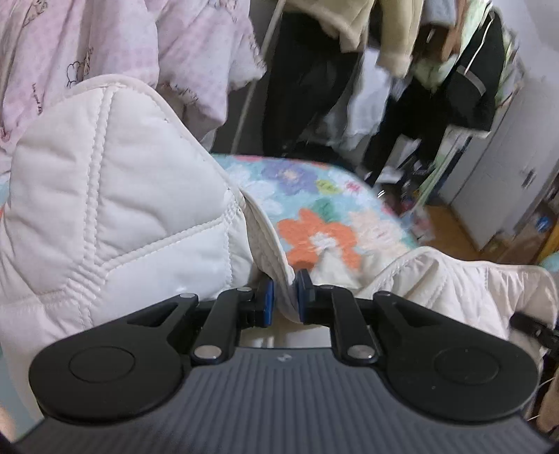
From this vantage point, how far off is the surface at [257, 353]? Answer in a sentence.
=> The distance between the lens and the surface at [257, 353] is 6.2 centimeters.
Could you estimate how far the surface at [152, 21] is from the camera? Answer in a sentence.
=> Looking through the camera, the surface at [152, 21] is about 36.8 centimeters away.
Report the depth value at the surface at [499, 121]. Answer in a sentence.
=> The surface at [499, 121] sits 191.0 centimeters from the camera.
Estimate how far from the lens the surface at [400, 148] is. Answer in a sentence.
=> The depth of the surface at [400, 148] is 129.1 centimeters.
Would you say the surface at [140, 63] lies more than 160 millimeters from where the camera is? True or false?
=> True
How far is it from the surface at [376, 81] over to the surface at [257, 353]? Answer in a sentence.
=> The vector from the surface at [376, 81] to the surface at [257, 353] has a length of 104.1 centimeters.
